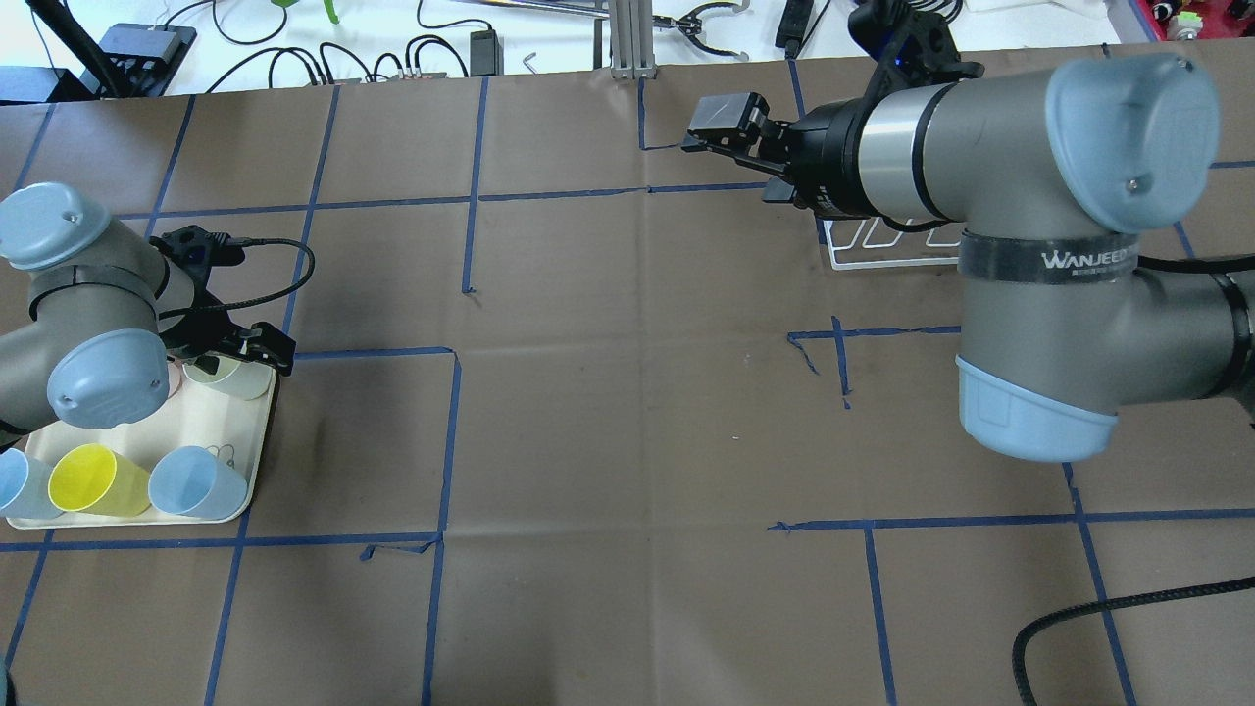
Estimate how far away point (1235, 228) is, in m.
0.907
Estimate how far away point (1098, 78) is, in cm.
29.4
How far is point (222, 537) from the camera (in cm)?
80.7
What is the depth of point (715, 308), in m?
0.901
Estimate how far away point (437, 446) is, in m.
0.843
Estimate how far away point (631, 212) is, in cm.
97.0
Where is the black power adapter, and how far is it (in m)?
(486, 47), 1.216 m
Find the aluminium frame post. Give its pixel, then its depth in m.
(632, 57), 1.029 m
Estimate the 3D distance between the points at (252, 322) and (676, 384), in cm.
58.3
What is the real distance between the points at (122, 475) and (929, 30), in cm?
91.2
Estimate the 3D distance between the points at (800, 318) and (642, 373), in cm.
21.9
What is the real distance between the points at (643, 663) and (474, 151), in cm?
74.6
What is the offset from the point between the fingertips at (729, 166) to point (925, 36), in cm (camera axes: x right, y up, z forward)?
9.9, 4.0, -14.5
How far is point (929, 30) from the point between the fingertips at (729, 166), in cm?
18.2
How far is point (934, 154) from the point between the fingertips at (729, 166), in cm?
23.1
